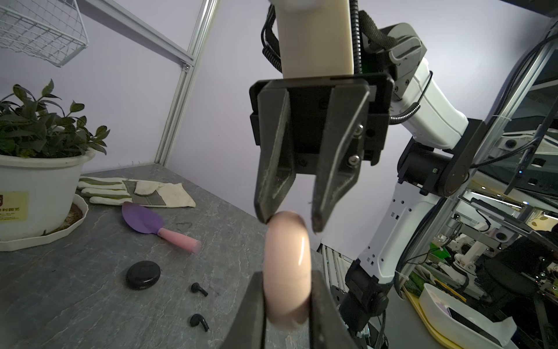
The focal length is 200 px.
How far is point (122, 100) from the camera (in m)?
0.567
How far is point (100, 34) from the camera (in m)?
0.455
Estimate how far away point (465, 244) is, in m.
1.067
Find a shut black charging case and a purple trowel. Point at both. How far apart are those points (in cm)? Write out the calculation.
Shut black charging case: pixel (143, 274), depth ≈ 33.0 cm
Purple trowel: pixel (142, 217), depth ≈ 45.4 cm
Gap in the image plane ≈ 11.1 cm
Depth gap = 45.4 − 33.0 = 12.4 cm
Total distance = √(gap in the image plane² + depth gap²) = √(11.1² + 12.4²) = 16.6 cm
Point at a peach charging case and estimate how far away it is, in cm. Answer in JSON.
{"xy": [286, 265], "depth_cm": 7.4}
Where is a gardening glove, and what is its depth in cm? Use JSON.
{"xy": [136, 193], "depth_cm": 52.1}
